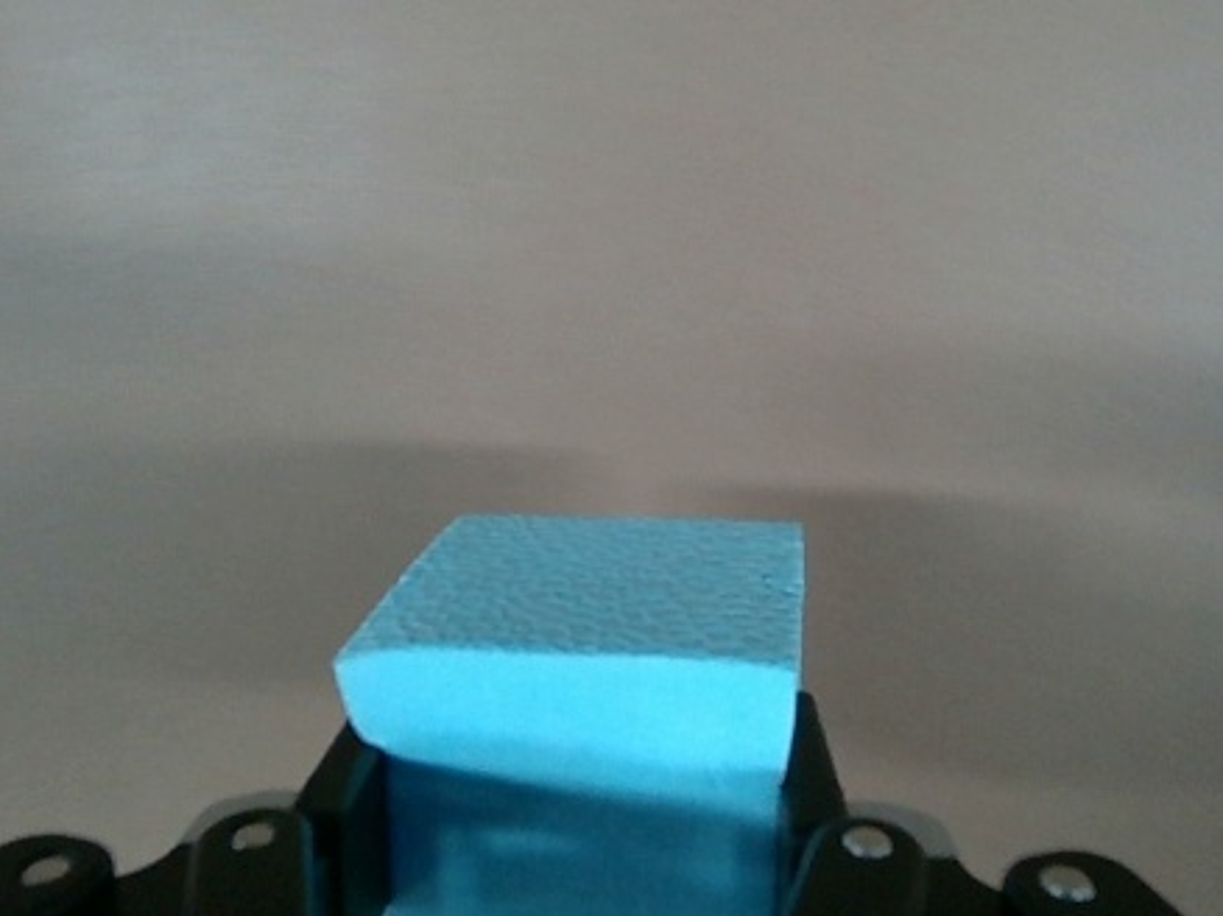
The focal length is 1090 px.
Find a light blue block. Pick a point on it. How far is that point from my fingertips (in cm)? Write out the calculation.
Where the fingertips would meet: pixel (588, 778), depth ≈ 16.4 cm
Light blue block: pixel (576, 685), depth ≈ 13.0 cm
Forward = object depth - fingertip depth = 13.0 - 16.4 = -3.4 cm
Right of the fingertips ≈ 0.1 cm
Down from the fingertips ≈ -2.4 cm
Straight-line distance = √(forward² + right² + down²) = √((-3.4)² + 0.1² + (-2.4)²) = 4.2 cm
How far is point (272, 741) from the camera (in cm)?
30.3
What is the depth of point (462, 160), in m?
0.283
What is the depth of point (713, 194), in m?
0.280
